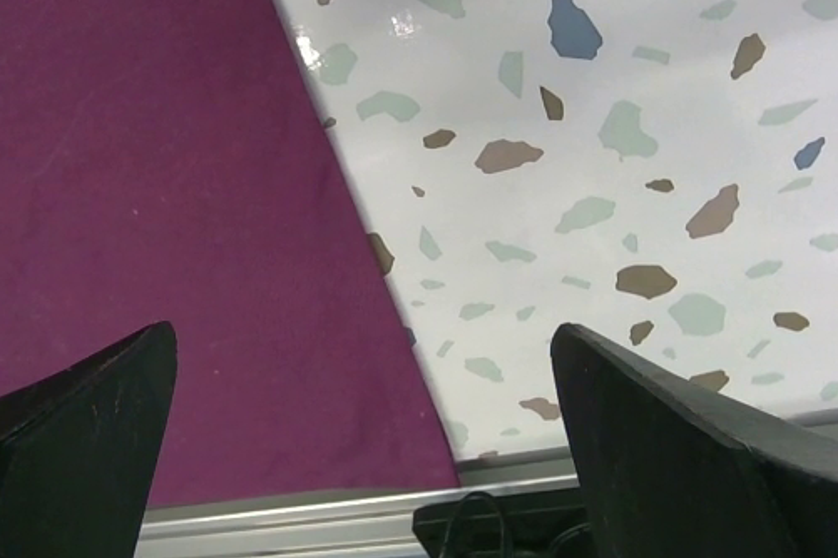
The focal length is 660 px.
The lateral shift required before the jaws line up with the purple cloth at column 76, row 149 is 4in to the left.
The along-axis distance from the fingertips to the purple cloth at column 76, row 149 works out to 4in.
